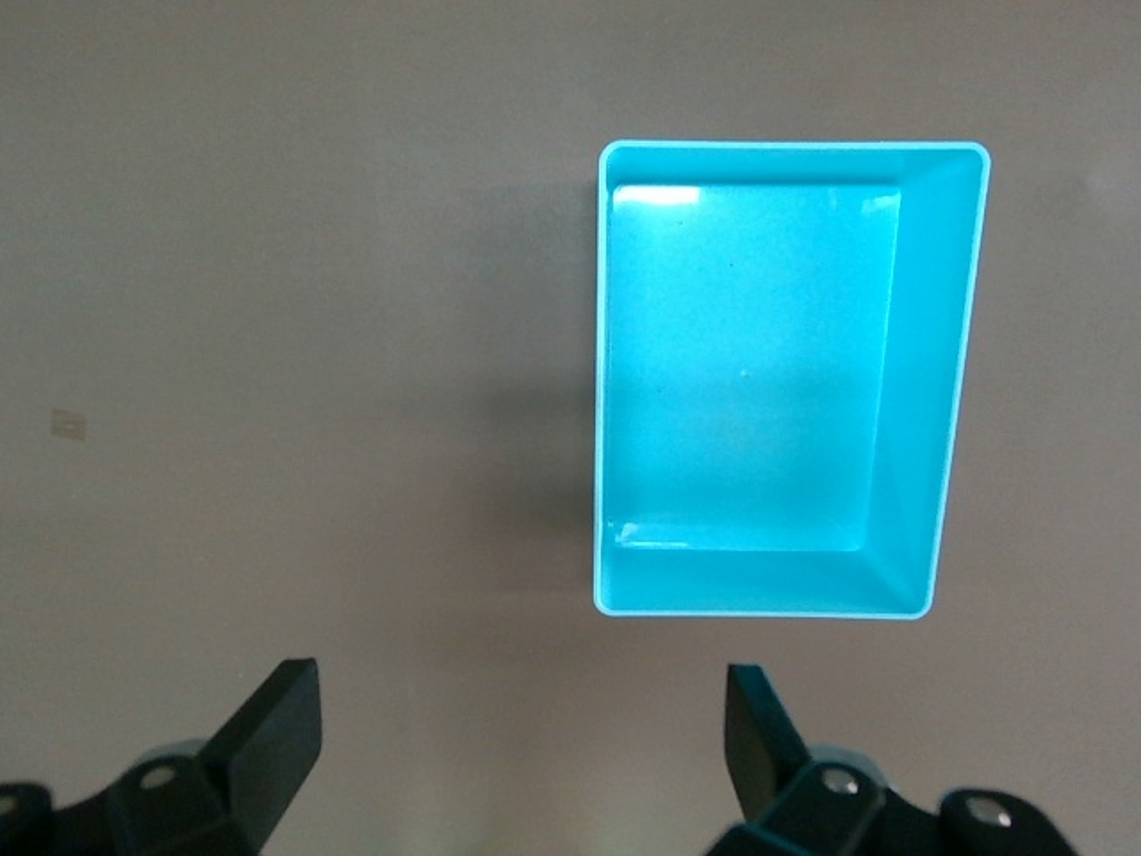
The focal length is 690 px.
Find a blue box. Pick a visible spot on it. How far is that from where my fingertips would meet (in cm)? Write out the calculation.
Where the fingertips would meet: at (529, 682), depth ≈ 16.4 cm
Blue box: at (787, 284), depth ≈ 53.2 cm
Ahead = object depth - fingertip depth = 53.2 - 16.4 = 36.8 cm
Right of the fingertips ≈ 17.5 cm
Down from the fingertips ≈ -17.3 cm
Distance = √(ahead² + right² + down²) = √(36.8² + 17.5² + (-17.3)²) = 44.3 cm
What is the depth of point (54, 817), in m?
0.104
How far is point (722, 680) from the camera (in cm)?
61.3
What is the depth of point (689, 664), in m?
0.610
